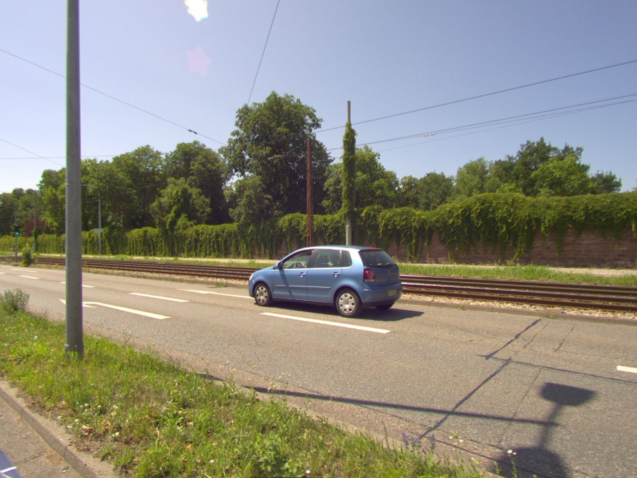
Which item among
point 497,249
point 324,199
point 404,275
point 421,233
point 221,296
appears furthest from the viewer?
point 324,199

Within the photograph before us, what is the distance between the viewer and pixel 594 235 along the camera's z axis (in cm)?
1907

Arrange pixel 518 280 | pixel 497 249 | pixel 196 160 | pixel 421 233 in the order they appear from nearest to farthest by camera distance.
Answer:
1. pixel 518 280
2. pixel 497 249
3. pixel 421 233
4. pixel 196 160

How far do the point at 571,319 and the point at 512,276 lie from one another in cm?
817

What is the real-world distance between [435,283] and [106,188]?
47191mm

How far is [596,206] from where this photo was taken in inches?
735

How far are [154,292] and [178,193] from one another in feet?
95.0

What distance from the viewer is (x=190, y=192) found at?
45074 mm

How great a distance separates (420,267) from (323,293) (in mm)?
2142

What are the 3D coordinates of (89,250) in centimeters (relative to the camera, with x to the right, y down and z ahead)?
(-3048, 151, 5091)

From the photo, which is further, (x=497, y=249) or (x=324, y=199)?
(x=324, y=199)

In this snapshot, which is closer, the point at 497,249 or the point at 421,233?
the point at 497,249

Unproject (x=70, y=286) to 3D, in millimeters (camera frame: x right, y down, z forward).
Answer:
(-9202, 1723, 14138)

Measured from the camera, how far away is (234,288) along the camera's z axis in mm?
13551

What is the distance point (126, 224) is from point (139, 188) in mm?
5007

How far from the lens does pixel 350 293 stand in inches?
316

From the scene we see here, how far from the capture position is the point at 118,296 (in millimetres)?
11087

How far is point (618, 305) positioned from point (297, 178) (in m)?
27.9

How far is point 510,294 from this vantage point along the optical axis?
38.4ft

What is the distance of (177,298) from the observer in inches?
432

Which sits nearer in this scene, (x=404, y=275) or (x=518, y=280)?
(x=404, y=275)

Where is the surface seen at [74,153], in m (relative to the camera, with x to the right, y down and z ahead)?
(-2.83, -0.97, 4.42)

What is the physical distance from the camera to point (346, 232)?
1026 inches
